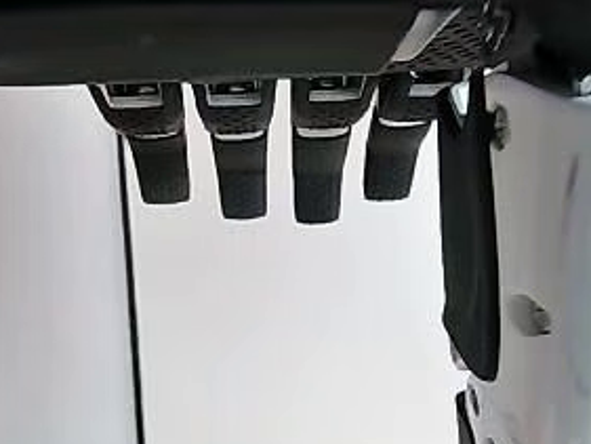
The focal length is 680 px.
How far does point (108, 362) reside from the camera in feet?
4.708

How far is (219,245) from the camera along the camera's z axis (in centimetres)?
156.5

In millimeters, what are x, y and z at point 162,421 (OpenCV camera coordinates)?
(-296, 448, 1474)

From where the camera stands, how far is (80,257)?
4.625ft

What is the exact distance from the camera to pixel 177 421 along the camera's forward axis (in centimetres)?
146.7

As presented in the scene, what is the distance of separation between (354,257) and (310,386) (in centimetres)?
29.5

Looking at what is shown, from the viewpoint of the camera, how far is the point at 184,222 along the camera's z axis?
63.05 inches

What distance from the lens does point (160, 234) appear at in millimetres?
1605

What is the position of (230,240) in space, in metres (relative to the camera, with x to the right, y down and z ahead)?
(-0.153, 0.047, 1.563)

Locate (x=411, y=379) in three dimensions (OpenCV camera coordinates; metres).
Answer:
(0.239, 0.329, 1.387)

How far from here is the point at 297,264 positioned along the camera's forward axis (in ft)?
4.963

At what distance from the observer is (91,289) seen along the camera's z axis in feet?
4.717

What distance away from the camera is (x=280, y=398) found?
143.1 cm
